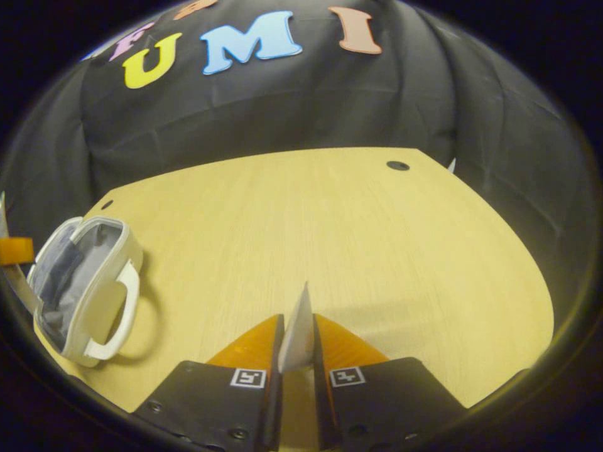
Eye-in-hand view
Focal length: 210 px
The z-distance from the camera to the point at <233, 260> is 22.6 centimetres.
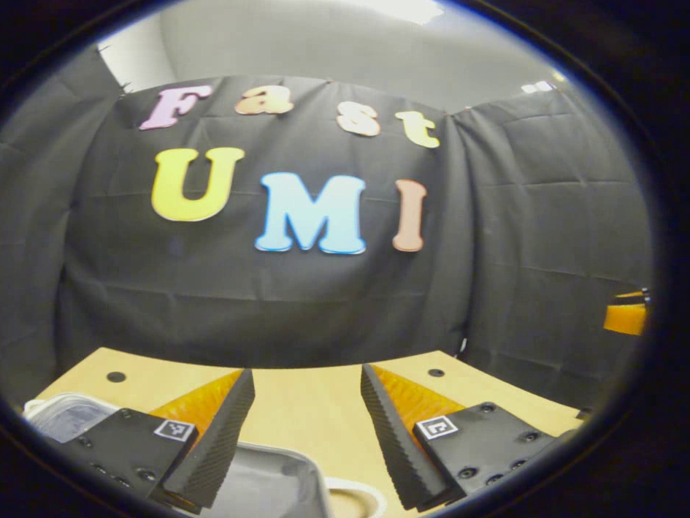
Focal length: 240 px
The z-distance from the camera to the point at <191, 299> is 70.9 centimetres.
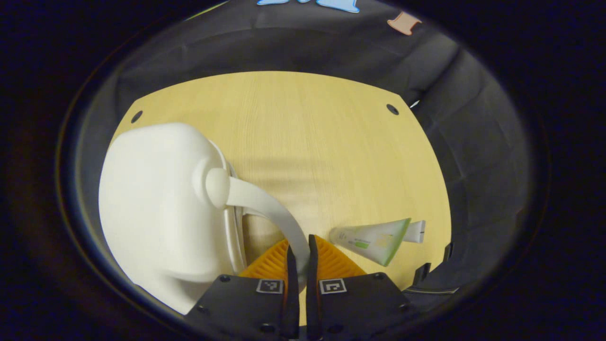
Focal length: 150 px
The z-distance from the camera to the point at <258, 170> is 29.1 centimetres.
